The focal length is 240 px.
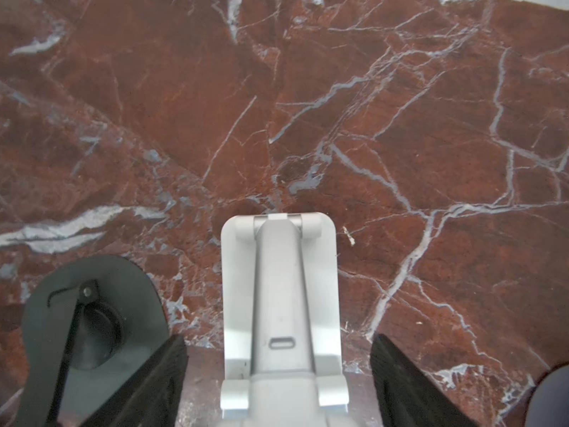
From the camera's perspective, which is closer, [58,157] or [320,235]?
[320,235]

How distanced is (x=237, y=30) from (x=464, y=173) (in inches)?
6.45

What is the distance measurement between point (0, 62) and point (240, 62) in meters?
0.15

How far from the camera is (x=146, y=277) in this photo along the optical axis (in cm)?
14.2

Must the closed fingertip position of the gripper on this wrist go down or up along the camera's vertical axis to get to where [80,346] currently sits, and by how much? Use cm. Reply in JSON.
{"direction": "down", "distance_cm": 1.8}

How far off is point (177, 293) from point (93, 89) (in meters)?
0.13

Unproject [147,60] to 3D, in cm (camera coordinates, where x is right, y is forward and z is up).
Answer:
(-8.5, 14.7, 8.9)

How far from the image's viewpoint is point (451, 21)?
0.15 meters

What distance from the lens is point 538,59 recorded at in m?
0.15

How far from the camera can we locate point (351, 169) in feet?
0.48

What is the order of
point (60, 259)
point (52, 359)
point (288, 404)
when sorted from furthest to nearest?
1. point (60, 259)
2. point (52, 359)
3. point (288, 404)

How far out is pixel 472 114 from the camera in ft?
0.49

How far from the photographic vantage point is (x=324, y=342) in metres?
0.14

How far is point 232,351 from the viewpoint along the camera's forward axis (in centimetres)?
13.5

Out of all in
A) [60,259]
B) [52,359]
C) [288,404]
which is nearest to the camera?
[288,404]

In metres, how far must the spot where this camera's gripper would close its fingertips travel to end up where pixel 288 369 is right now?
0.02

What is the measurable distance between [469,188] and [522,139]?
0.04 m

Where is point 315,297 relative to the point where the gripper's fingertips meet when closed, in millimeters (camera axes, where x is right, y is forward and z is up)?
(20, 42, 6)

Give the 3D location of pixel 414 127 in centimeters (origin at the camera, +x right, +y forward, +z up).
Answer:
(8.0, 15.0, 4.9)

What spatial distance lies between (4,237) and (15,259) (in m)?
0.01

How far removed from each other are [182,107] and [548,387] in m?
0.27

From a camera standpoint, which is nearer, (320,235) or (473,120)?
(320,235)

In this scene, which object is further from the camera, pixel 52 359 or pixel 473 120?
pixel 473 120

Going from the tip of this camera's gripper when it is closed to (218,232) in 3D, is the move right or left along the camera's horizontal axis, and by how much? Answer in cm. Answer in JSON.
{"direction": "left", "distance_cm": 3.7}

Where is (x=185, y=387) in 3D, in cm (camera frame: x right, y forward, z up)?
(-5.9, 14.1, -9.6)

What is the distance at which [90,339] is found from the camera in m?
0.13

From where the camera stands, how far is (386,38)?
151mm
